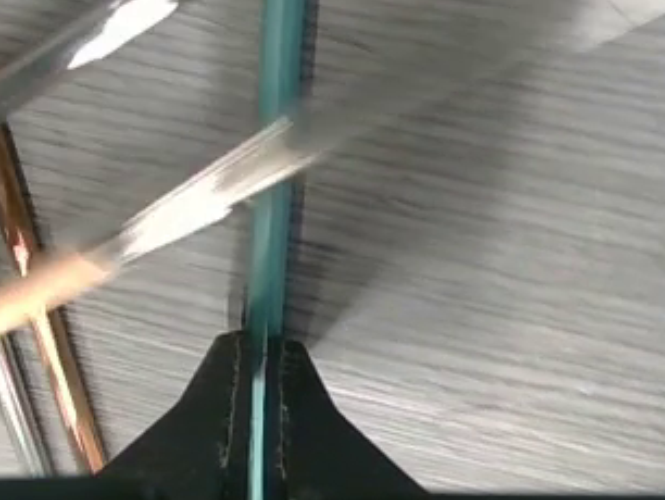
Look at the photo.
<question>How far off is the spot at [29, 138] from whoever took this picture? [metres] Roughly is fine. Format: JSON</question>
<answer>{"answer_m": 0.13}</answer>
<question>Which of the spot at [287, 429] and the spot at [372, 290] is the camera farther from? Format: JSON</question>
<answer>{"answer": "spot at [372, 290]"}</answer>
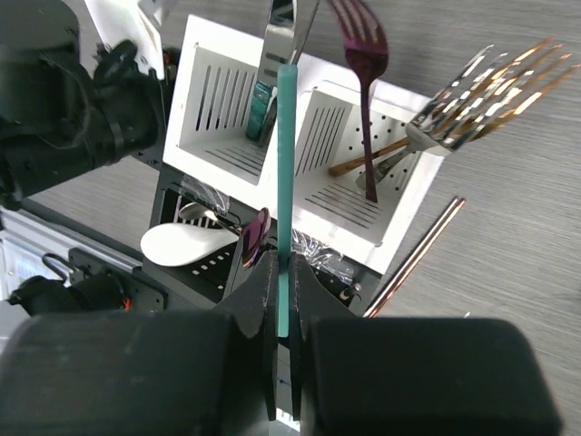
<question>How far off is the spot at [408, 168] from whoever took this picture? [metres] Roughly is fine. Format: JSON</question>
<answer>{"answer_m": 0.32}</answer>
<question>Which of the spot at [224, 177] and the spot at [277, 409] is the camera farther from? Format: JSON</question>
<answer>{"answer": "spot at [277, 409]"}</answer>
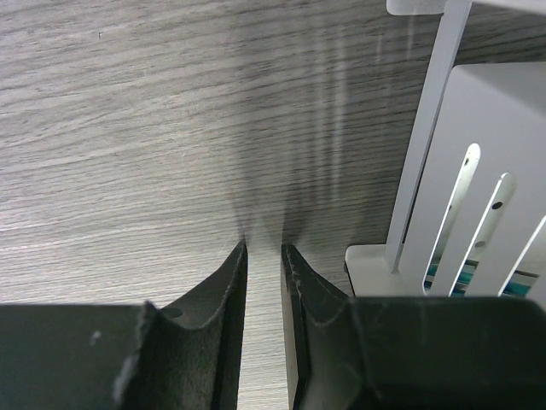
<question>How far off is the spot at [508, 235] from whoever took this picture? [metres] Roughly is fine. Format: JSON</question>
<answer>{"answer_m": 0.07}</answer>
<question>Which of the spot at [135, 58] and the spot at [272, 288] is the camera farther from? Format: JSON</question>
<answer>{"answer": "spot at [272, 288]"}</answer>
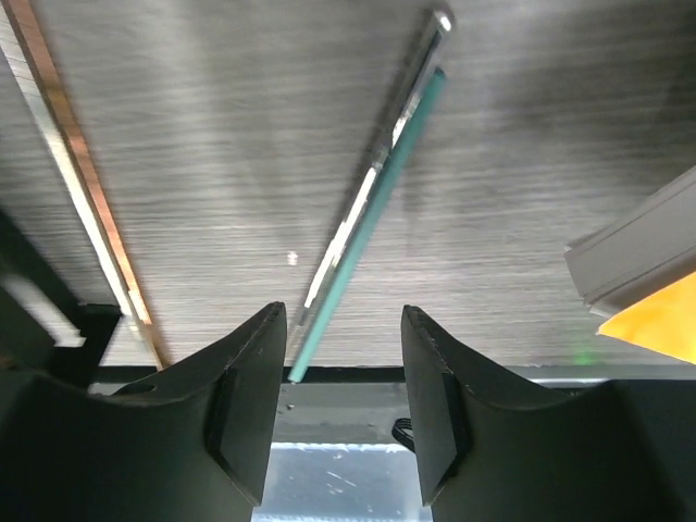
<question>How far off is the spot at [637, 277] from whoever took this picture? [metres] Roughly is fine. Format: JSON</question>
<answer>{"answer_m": 0.08}</answer>
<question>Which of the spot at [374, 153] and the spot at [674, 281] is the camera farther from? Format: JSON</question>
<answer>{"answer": "spot at [374, 153]"}</answer>
